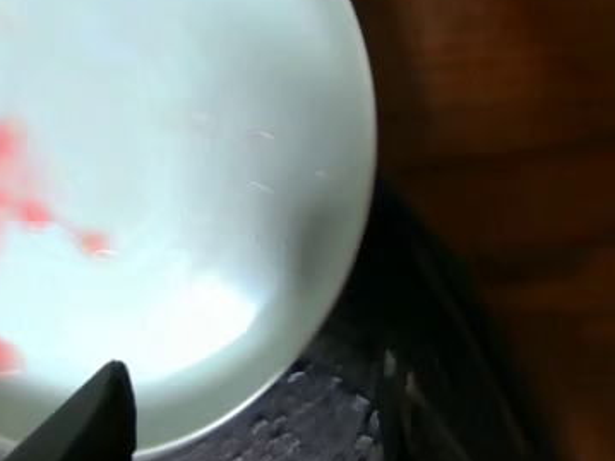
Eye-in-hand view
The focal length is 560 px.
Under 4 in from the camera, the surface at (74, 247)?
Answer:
no
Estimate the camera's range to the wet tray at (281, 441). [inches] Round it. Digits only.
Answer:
6
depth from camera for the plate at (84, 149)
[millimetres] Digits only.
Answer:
165
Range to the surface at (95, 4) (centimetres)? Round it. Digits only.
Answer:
16
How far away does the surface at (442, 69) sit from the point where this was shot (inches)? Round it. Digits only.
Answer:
7
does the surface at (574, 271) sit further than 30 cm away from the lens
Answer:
no
